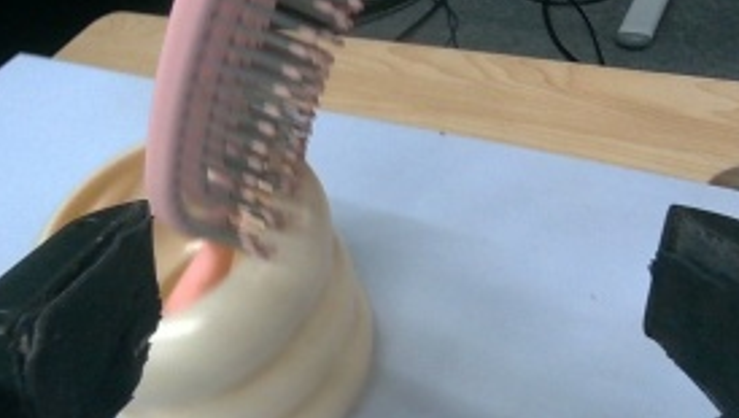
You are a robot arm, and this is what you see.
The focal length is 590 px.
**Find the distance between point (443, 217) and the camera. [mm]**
That's 282 mm.

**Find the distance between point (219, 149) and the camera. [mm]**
That's 134 mm.

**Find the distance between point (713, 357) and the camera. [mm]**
That's 82 mm.

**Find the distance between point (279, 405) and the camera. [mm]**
That's 184 mm.

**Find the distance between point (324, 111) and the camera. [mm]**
That's 354 mm.

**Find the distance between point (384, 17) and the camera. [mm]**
That's 1573 mm.

